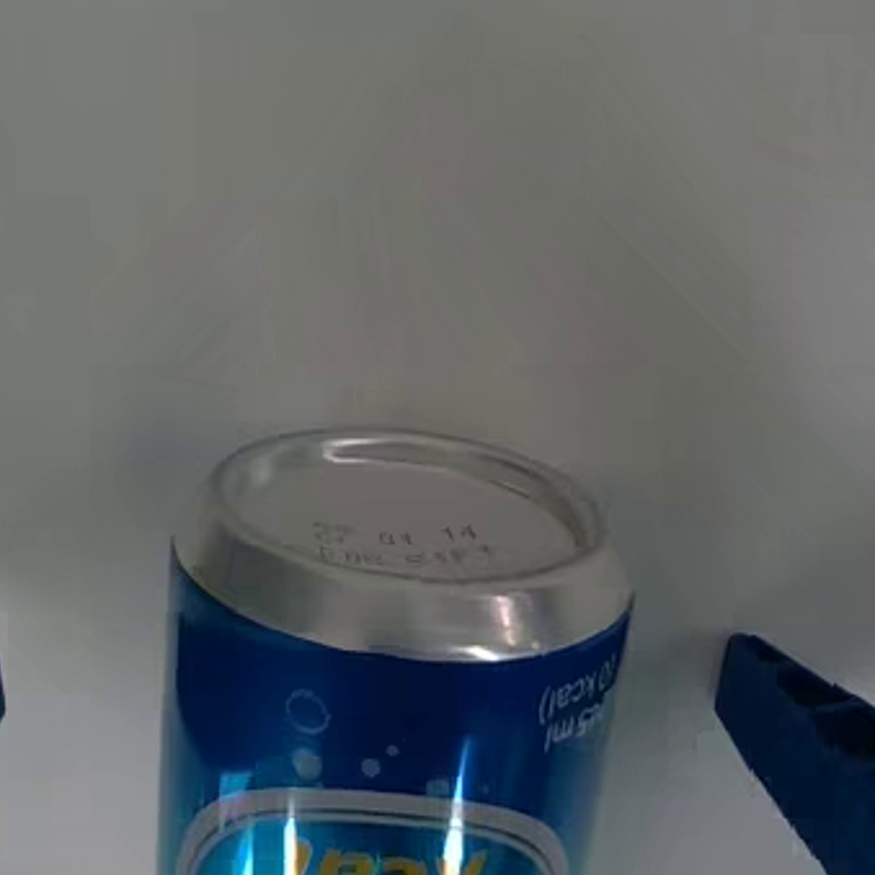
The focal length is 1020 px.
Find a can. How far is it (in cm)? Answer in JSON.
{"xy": [396, 829], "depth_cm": 9.6}
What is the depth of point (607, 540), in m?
0.134
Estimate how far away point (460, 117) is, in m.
0.129
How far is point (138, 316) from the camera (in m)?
0.145
